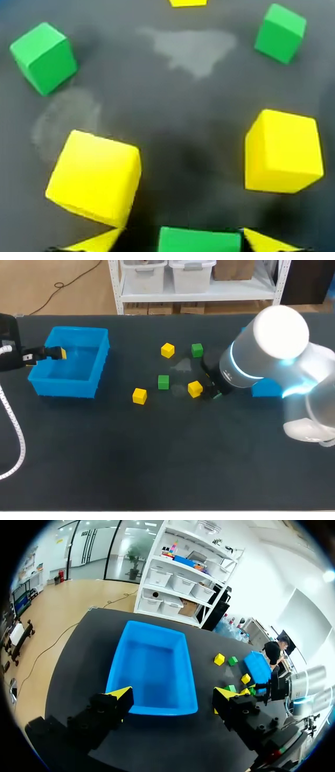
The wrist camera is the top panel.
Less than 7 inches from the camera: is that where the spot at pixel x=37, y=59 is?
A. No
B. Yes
B
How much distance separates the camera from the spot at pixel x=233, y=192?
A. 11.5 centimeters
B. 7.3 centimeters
A
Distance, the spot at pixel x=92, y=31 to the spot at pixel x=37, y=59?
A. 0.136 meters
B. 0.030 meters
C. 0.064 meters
C
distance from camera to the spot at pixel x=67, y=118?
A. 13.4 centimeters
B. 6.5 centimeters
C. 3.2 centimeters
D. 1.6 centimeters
A
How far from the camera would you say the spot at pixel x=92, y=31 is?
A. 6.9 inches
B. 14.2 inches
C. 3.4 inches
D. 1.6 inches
A
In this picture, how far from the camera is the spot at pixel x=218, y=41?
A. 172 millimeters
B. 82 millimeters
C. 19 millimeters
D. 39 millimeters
A
